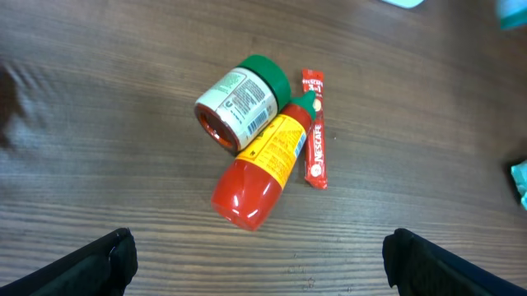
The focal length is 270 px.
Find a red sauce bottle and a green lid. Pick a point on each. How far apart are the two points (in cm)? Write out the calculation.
Red sauce bottle: at (251, 184), depth ≈ 24.5 cm
Green lid: at (257, 62), depth ≈ 26.5 cm
Offset in the image plane ≈ 11.8 cm
Depth offset = 26.5 - 24.5 = 2.0 cm
Distance = sqrt(offset in the image plane^2 + depth offset^2) = sqrt(11.8^2 + 2.0^2) = 12.0 cm
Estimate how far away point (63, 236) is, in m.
0.238
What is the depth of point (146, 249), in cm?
25.9
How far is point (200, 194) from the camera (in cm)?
28.4
